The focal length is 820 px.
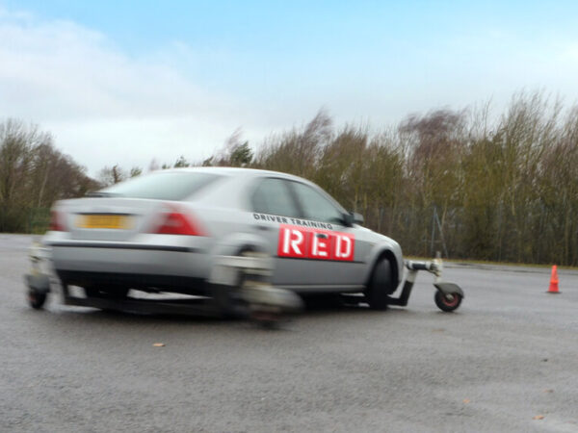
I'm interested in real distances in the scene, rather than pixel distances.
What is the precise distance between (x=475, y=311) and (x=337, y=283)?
2.23 meters

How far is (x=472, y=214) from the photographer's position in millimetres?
30088

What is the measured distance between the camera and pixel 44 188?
60820mm

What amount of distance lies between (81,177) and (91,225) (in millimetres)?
67528

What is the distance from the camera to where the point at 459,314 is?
9.88m

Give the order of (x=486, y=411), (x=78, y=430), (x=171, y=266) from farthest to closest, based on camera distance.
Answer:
(x=171, y=266) → (x=486, y=411) → (x=78, y=430)

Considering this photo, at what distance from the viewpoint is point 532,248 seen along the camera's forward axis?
28305 millimetres

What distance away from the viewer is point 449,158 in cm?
3421

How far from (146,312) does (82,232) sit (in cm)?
103

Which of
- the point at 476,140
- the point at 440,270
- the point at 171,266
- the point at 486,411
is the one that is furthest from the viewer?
the point at 476,140

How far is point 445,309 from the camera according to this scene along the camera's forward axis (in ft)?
32.8

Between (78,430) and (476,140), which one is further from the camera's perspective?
(476,140)

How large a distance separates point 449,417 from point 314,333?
323 cm

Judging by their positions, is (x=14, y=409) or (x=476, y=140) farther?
(x=476, y=140)

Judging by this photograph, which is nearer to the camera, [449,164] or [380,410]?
[380,410]

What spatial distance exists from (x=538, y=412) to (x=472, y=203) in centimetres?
2618

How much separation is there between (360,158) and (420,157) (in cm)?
326

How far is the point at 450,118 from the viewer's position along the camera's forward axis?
44637mm

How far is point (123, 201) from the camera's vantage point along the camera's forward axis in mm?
7496

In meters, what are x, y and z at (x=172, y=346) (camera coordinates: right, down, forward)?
(-0.92, 1.03, 6.44)

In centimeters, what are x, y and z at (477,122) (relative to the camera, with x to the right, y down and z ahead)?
(776, -387, 3372)

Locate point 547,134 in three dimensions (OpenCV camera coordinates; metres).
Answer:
(9.52, -3.03, 30.13)

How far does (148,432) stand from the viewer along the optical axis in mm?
3893
